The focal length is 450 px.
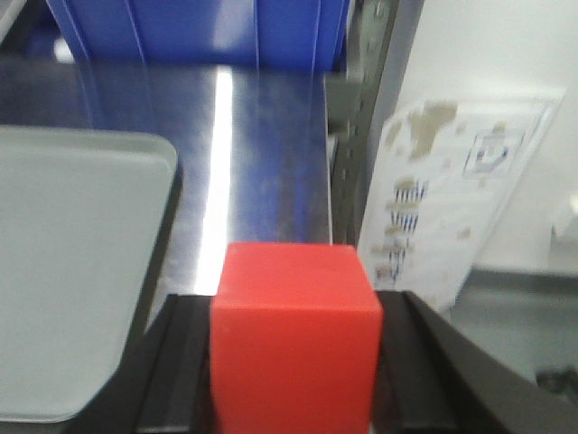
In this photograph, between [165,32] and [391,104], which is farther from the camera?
[391,104]

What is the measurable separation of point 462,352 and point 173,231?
12.17 inches

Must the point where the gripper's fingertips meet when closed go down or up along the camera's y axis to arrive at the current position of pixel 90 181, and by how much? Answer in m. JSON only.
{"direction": "up", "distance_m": 0.048}

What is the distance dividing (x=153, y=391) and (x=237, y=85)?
461mm

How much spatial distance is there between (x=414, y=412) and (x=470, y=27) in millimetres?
763

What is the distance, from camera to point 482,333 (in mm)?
1237

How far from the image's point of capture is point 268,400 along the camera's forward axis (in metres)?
0.085

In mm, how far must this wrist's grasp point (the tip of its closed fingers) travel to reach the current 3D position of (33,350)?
246

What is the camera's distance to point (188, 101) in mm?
486

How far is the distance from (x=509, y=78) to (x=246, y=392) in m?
0.848

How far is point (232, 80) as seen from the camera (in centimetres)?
51.2

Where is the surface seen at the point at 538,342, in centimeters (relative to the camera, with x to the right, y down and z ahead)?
(67.7, 38.1, 122.1)

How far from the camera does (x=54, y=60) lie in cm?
52.7

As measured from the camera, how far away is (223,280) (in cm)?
9.3

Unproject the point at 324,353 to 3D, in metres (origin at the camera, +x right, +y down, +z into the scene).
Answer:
(0.007, 0.030, 0.090)

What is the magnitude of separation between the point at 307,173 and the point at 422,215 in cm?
67.2

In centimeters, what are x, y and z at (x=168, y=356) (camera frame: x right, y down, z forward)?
(-2.3, 3.0, 8.7)

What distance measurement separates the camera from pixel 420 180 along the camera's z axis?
946mm

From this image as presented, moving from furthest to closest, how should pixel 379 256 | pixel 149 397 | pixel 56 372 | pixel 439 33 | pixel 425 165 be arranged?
pixel 379 256, pixel 425 165, pixel 439 33, pixel 56 372, pixel 149 397

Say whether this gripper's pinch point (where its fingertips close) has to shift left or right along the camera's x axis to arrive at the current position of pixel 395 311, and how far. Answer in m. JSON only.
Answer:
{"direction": "right", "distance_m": 0.024}

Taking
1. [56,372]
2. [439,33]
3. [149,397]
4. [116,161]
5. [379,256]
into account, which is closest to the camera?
[149,397]

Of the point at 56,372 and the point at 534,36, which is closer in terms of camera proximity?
the point at 56,372

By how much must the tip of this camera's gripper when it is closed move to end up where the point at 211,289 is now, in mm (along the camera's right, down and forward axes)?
(-57, 35, 212)

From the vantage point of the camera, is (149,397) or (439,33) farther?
(439,33)

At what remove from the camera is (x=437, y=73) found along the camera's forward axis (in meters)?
0.773

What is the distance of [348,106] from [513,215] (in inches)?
27.67

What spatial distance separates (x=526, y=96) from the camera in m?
0.818
